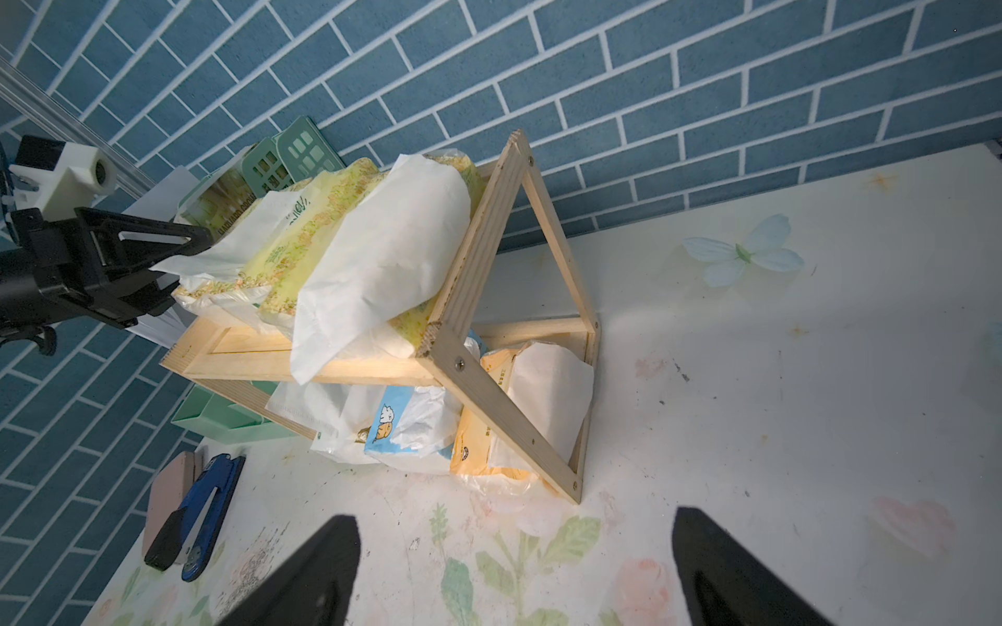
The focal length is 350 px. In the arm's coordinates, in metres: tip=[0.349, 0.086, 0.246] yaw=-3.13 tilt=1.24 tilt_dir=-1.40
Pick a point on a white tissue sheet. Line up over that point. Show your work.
White tissue sheet: at (381, 270)
Where the gripper would land: (645, 618)
Offset right in the picture ≈ -0.051 m
Offset up in the picture ≈ 0.096 m
Picture right, in the arm's axes = (cos(yaw), sin(yaw)) = (cos(-3.13), sin(-3.13)) = (-1.000, -0.012)
Picture up, in the arm's axes = (-sin(yaw), cos(yaw)) = (0.012, -1.000)
Move = offset right × picture right + offset up × picture up = -0.051 × (-1.000, -0.012) + 0.096 × (0.012, -1.000) = (0.052, -0.095) m
New position = tip + move = (0.349, 0.086) + (0.052, -0.095) = (0.401, -0.009) m
Distance to move = √(0.052² + (-0.095)²) = 0.108 m
Lined up before moving (within 0.02 m)? 0.108 ≥ 0.02, so no
